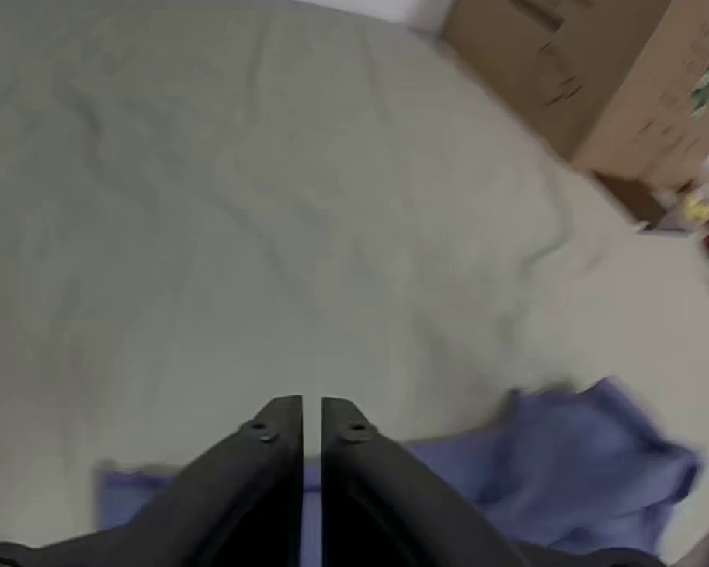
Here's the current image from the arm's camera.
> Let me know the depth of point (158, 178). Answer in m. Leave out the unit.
0.398
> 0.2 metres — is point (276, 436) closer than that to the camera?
Yes
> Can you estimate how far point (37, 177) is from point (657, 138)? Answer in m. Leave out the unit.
1.051
